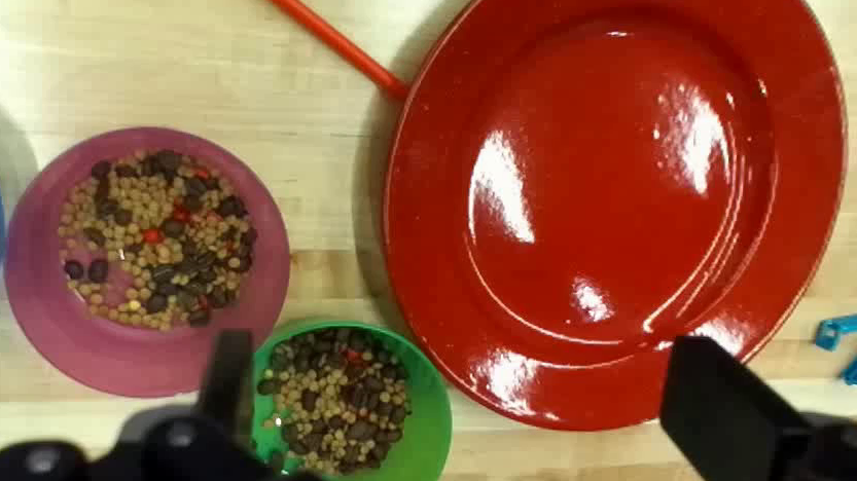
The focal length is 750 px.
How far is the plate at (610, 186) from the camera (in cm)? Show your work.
True span ~ 25.1 cm
Opposite edges: (398, 305), (828, 42)
Span in the image = sqrt((828 - 398)**2 + (305 - 42)**2) = 504 px
Distance from the camera = focal length * true span / span in the image = 750 * 25.1 / 504 = 37.4 cm
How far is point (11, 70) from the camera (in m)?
0.331
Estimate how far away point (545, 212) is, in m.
0.388
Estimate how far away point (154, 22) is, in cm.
33.6
